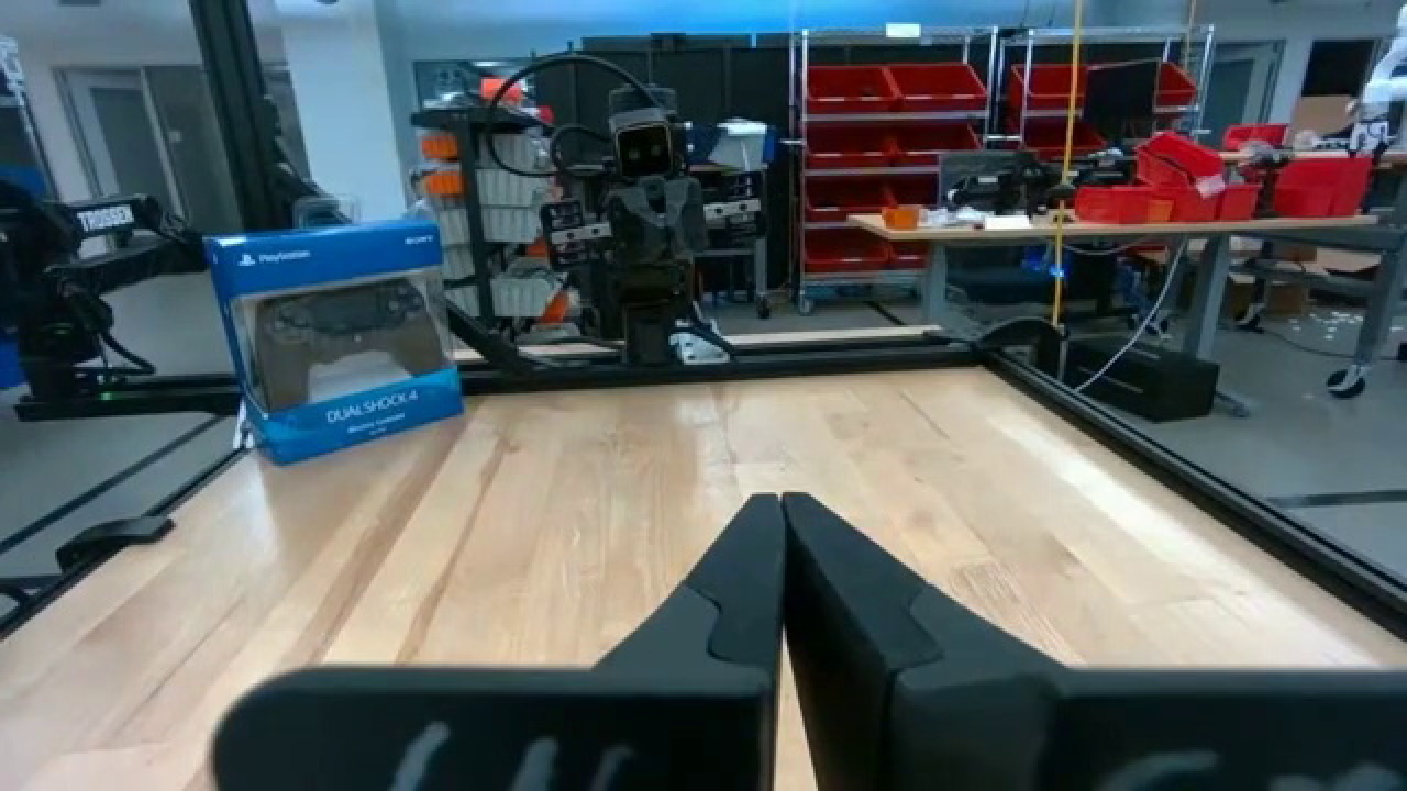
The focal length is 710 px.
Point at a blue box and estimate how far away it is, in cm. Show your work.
Position in the image: (330, 293)
Endpoints: (321, 229), (351, 445)
Size in the image = sqrt((351 - 321)**2 + (445 - 229)**2) = 218 px
Physical size ~ 18.2 cm
Distance = focal length * physical size / size in the image = 710 * 18.2 / 218 = 59.3 cm
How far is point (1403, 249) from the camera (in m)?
2.646
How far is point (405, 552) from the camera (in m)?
0.448
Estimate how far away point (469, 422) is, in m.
0.662
